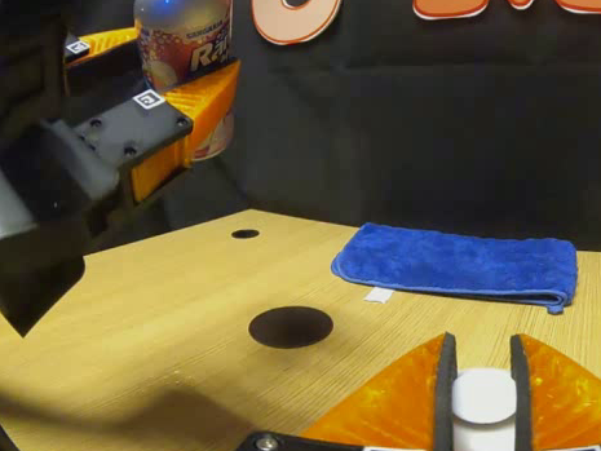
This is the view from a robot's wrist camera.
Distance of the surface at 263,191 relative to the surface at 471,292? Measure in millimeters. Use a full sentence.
A string stretched from the surface at 471,292 to the surface at 263,191 would measure 581 mm.
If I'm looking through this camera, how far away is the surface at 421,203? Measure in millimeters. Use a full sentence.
The camera is separated from the surface at 421,203 by 682 mm.
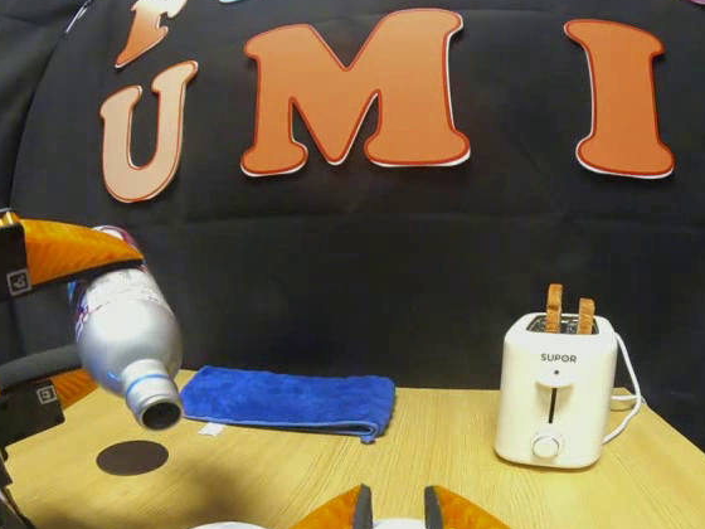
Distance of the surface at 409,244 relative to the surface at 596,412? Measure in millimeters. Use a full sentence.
A string stretched from the surface at 596,412 to the surface at 409,244 would measure 377 mm.
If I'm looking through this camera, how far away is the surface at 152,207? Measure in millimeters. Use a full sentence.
The camera is separated from the surface at 152,207 by 739 mm.
